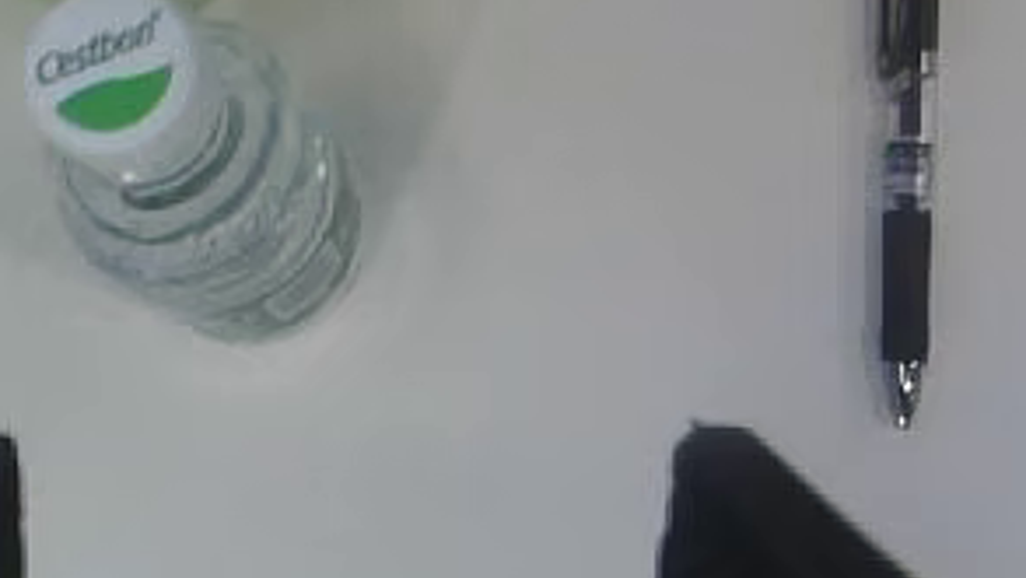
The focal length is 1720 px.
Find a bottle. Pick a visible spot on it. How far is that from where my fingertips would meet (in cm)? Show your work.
Where the fingertips would meet: at (336, 556), depth ≈ 12.0 cm
Bottle: at (208, 194), depth ≈ 33.0 cm
Ahead = object depth - fingertip depth = 33.0 - 12.0 = 21.0 cm
Right of the fingertips ≈ -2.1 cm
Down from the fingertips ≈ -1.4 cm
Total distance = sqrt(ahead^2 + right^2 + down^2) = sqrt(21.0^2 + (-2.1)^2 + (-1.4)^2) = 21.2 cm
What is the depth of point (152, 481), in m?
0.452
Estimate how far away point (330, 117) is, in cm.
47.1
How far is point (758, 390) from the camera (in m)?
0.437
